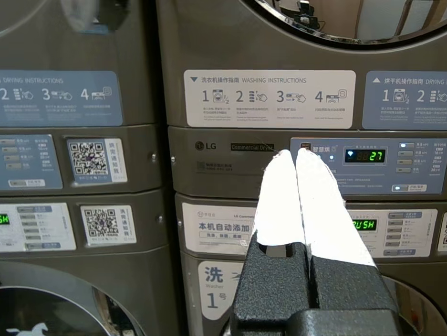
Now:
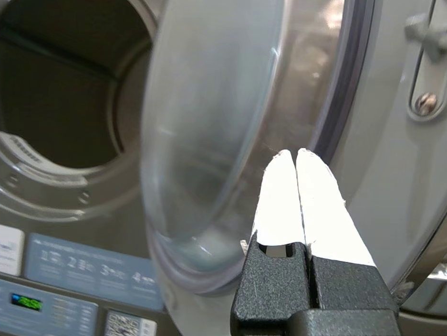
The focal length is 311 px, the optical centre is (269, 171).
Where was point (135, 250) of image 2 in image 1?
[73, 64]
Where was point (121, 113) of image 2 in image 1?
out of view
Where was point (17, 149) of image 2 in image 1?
out of view
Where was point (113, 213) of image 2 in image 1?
[32, 24]
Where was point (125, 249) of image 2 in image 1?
[62, 65]
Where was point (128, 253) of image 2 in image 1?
[66, 69]
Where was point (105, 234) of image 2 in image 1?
[32, 52]
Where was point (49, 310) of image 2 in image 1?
[0, 155]
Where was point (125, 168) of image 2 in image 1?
out of view
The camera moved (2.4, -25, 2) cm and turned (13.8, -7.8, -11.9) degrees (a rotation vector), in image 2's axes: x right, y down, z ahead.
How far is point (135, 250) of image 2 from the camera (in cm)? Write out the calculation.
Same point in image 1: (73, 64)
Lens distortion: small
Without the rotation = (73, 64) rotated by (-13.8, 7.8, 11.9) degrees = (152, 118)
Parallax in y = 118 - 250 = -132 px
Pixels from centre = 118 - 171 = -53 px
Depth = (focal length × move down - pixels from centre × move ahead) / parallax = (311 × (-25) - (-53) × 2) / (-132) = (-7775 - (-106)) / (-132) = -7669 / (-132) = 58.1 cm
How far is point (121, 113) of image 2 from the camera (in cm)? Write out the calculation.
Same point in image 1: out of view, so can't triangulate
Estimated depth ≈ 121.5 cm
